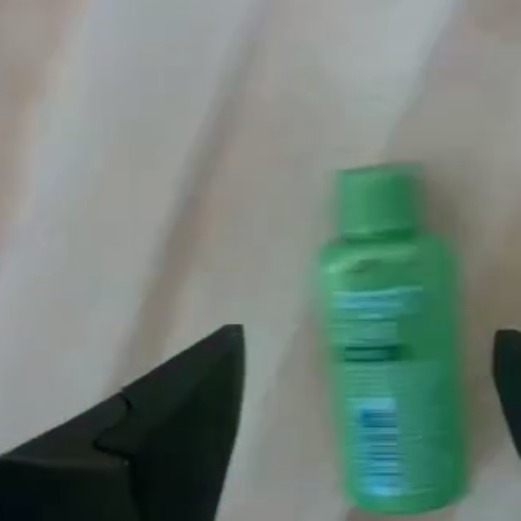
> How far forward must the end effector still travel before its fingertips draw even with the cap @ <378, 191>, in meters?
0.032 meters.
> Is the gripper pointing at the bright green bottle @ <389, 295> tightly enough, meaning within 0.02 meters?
Yes.
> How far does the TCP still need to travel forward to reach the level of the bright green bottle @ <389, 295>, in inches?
1.1 inches.
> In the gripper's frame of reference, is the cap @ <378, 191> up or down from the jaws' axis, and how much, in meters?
0.027 meters up.
